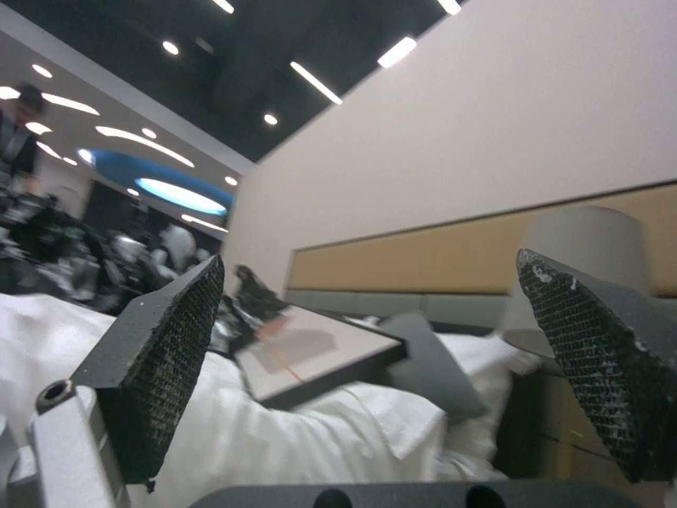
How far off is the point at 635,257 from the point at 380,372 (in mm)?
576

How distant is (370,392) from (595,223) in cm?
56.8

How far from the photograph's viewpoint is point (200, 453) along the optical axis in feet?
1.49

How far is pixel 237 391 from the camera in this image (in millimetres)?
562

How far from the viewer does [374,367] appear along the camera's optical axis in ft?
2.46

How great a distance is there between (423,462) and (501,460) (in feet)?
1.54

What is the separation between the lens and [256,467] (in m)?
0.49

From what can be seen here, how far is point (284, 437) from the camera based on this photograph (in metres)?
0.54

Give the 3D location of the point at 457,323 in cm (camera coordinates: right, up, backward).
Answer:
(42.4, -18.6, -122.6)

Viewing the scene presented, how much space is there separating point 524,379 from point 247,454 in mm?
817

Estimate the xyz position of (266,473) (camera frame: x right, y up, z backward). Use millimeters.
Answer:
(-104, -238, -494)

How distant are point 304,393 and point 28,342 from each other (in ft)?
1.40

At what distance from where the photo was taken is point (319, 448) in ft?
1.84

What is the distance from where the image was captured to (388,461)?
0.58 meters

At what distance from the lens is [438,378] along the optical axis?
2.599 ft

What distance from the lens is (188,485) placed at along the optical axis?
43.3 centimetres

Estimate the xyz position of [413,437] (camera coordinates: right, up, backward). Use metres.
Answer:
(0.131, -0.240, -0.597)

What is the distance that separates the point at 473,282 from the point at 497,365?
31.3cm
